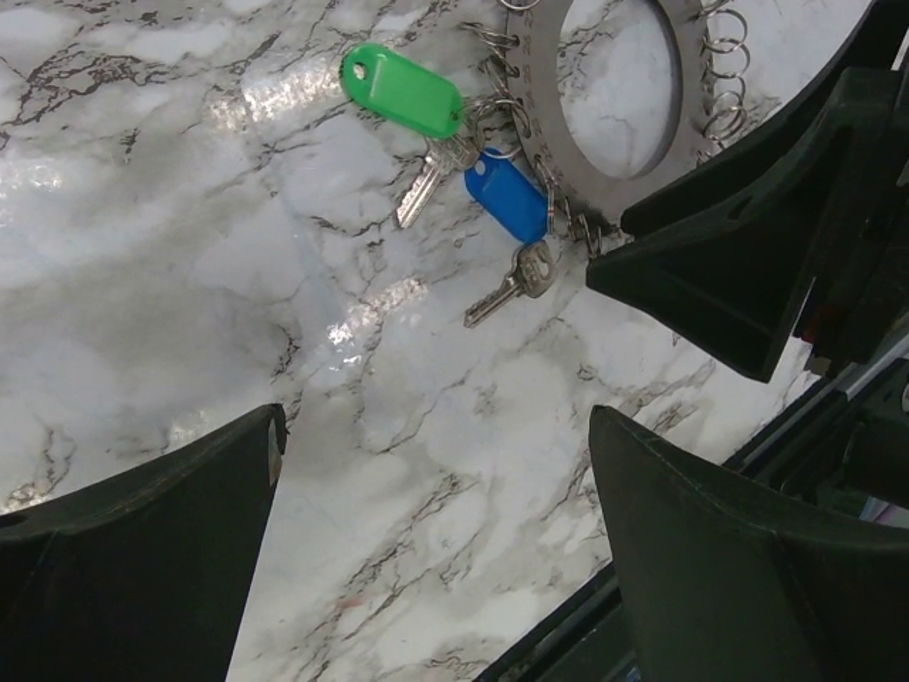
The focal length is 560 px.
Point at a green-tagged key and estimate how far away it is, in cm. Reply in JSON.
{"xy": [384, 81], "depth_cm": 19.8}
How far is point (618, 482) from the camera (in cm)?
12.3
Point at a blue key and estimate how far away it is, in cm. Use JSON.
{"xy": [497, 183], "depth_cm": 23.1}
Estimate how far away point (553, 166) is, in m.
0.232
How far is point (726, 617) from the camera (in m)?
0.074
